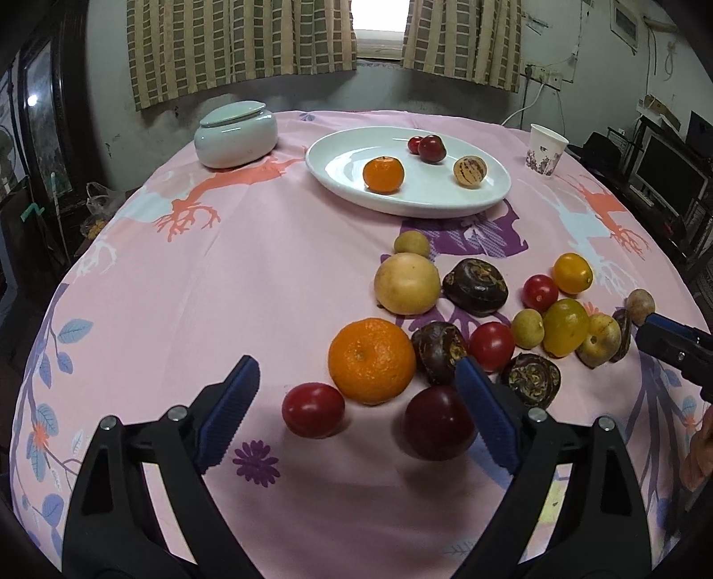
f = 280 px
Which edge should a side-to-side scan start from, left or right, if the paper cup is meant to come ahead of the orange at (372,356)? -> right
If the wrist rolled 180 degrees so the camera is upside down, would the orange at (372,356) show up to the right or left of the paper cup? -> right
Sorting the paper cup and the orange at (372,356) by pixel row counted from the top, largest first, which ends up first in the list: the orange at (372,356) or the paper cup? -> the orange
Scanning the photo from top to bottom, which of the paper cup or the orange at (372,356) would you reach last? -> the orange
